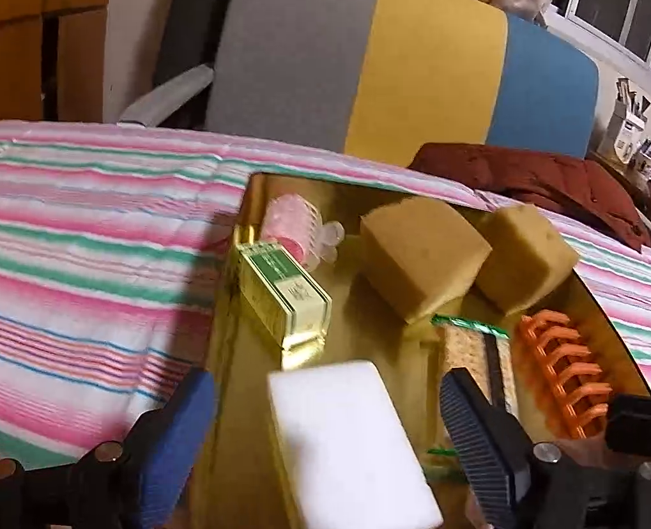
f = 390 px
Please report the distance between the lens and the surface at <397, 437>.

I'd say 16.8 centimetres.

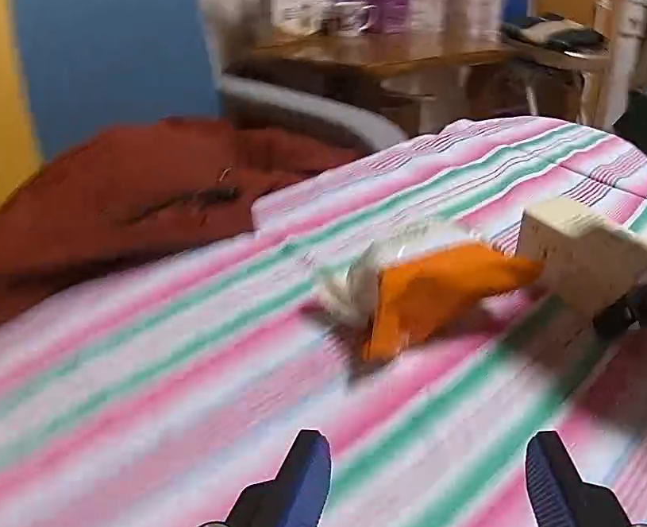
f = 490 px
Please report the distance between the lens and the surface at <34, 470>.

I'd say 22.1 centimetres.

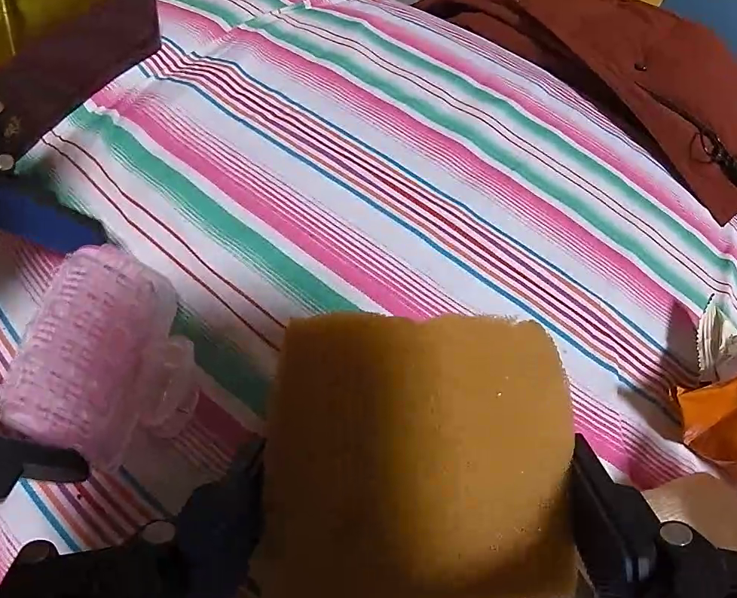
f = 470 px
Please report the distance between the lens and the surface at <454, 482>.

I'd say 8.9 centimetres.

